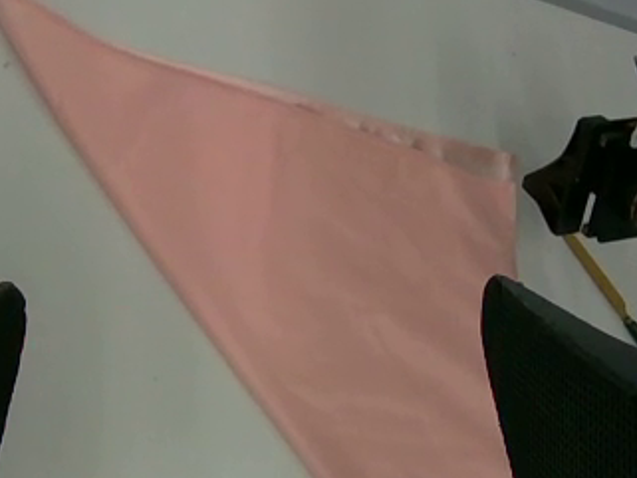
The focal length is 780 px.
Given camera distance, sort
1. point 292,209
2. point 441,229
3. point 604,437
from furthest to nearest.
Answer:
point 441,229, point 292,209, point 604,437

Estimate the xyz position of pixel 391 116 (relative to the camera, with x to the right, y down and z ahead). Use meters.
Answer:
(0.062, -0.107, 0.675)

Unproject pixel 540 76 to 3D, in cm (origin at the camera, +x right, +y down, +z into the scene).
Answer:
(22.3, -16.5, 79.7)

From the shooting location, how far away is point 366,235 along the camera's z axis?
623mm

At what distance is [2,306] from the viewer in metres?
0.131

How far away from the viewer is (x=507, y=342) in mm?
137

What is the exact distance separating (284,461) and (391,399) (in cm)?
10.1

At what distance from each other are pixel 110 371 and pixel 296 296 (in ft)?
0.490

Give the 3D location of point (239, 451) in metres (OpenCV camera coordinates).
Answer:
(-0.053, 0.139, 0.520)

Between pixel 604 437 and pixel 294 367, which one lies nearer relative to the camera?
pixel 604 437

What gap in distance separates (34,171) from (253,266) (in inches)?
6.54

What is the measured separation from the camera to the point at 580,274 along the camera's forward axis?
742mm

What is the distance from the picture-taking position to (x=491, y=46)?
0.769 m

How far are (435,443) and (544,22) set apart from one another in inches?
18.40

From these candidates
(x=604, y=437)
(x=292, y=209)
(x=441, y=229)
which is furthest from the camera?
(x=441, y=229)

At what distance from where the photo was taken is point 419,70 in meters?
0.710

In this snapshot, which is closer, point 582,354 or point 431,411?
point 582,354

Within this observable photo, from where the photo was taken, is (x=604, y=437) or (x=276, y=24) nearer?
(x=604, y=437)

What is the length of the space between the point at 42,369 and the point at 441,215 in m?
0.354

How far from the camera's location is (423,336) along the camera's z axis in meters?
0.625

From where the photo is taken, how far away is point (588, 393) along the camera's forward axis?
0.105m

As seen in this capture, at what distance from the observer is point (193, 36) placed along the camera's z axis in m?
0.591

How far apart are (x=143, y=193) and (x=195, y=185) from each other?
0.133 feet
